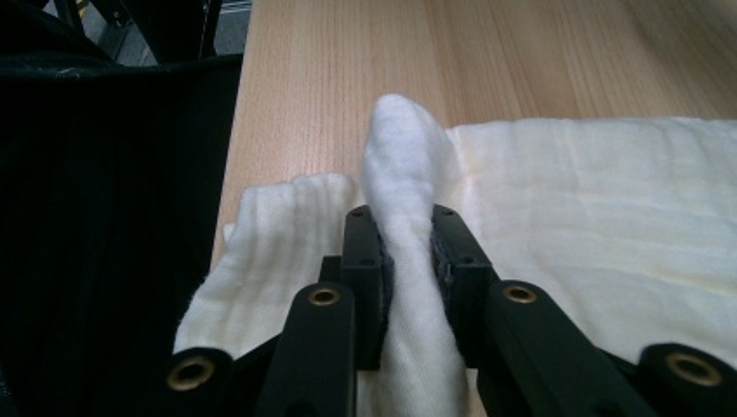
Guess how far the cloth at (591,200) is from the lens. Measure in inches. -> 4.6 inches
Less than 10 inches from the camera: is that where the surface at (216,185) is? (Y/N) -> Y
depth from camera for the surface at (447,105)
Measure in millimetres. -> 141 millimetres
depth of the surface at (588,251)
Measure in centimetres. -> 9.0 centimetres
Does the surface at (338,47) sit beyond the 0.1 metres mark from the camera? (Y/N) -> Y
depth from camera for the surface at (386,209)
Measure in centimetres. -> 8.7 centimetres
